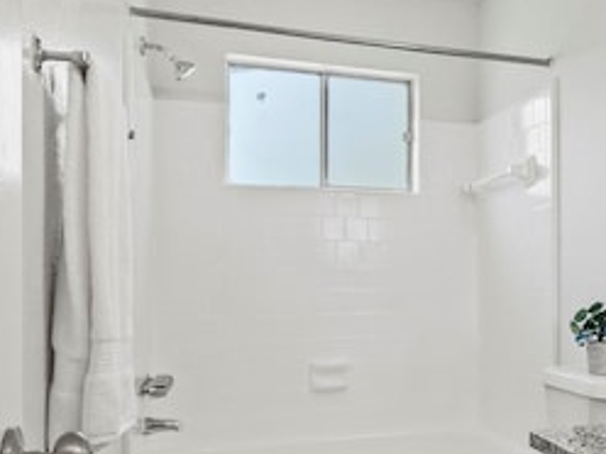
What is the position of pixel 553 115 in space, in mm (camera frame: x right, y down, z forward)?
(1043, -457, 2712)

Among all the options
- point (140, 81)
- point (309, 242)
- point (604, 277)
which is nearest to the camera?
point (604, 277)

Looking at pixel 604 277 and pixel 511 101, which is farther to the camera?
pixel 511 101

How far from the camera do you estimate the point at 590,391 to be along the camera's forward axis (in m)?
1.99

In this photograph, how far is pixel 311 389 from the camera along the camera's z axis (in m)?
3.32

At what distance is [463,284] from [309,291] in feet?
2.70

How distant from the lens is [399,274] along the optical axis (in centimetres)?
346

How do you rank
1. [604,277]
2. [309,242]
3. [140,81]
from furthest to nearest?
[309,242] → [140,81] → [604,277]

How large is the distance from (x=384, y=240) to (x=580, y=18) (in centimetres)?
143

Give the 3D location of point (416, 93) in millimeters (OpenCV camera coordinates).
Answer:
(620, -693, 3592)

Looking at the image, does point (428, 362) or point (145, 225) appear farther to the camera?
point (428, 362)

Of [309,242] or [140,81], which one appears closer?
[140,81]

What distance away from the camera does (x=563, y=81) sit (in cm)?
269

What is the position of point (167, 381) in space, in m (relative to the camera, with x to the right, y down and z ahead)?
(-0.44, 0.53, 2.35)

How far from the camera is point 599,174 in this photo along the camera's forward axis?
2390mm

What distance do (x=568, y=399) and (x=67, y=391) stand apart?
5.16ft

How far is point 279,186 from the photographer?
3.42 m

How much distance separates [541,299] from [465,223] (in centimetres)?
85

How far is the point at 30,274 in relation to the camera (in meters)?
1.18

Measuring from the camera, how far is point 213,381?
3.25 metres

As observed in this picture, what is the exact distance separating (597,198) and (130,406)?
1.81 meters

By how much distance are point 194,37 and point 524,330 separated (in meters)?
2.07

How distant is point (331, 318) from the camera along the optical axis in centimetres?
338
